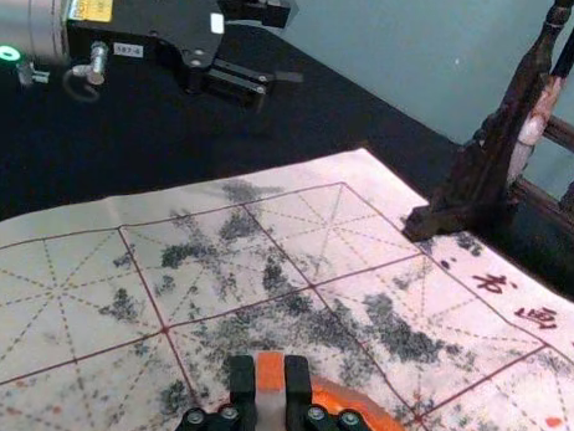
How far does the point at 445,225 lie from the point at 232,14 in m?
0.22

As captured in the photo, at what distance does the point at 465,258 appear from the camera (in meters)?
0.36

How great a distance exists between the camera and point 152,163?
41.2cm

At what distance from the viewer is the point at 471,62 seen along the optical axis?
1.603ft

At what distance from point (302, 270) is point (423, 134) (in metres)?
0.27

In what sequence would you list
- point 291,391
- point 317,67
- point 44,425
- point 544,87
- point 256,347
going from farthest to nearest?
1. point 317,67
2. point 544,87
3. point 256,347
4. point 44,425
5. point 291,391

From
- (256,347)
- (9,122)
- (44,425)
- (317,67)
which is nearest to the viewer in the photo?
(44,425)

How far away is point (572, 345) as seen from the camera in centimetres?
29.6

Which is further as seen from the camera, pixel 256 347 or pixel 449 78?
pixel 449 78

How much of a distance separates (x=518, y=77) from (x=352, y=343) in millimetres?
199

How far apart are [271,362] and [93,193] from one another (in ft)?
0.86

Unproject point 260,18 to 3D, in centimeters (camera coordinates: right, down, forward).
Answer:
(-2.0, -14.2, 35.1)

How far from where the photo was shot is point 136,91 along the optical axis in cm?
52.7

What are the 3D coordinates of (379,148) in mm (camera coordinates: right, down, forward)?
(90, -66, 489)

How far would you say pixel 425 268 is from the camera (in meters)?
0.35

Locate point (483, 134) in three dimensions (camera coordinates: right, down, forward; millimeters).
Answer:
(131, -54, 337)

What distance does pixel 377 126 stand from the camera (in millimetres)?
532

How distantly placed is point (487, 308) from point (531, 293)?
0.04 meters

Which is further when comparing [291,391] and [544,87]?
[544,87]

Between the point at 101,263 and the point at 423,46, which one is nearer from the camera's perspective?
the point at 101,263

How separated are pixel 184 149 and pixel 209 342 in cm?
22.0

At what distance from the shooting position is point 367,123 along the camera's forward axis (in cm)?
53.3

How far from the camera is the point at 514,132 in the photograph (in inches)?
13.00
